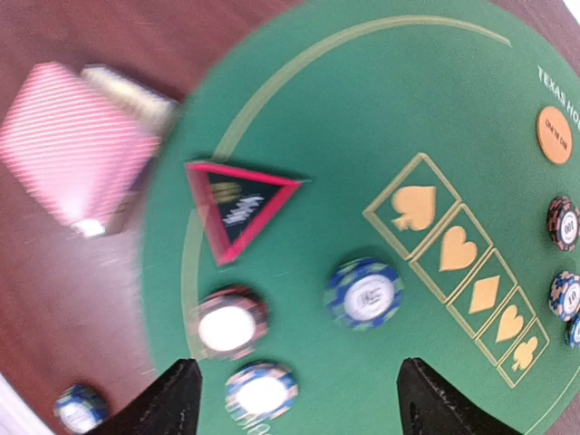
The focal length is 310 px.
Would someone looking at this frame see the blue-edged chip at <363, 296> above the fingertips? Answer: yes
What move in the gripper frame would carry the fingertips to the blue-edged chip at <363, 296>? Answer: right by 0.038 metres; down by 0.024 metres; forward by 0.075 metres
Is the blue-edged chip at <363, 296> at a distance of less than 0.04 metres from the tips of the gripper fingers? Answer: no
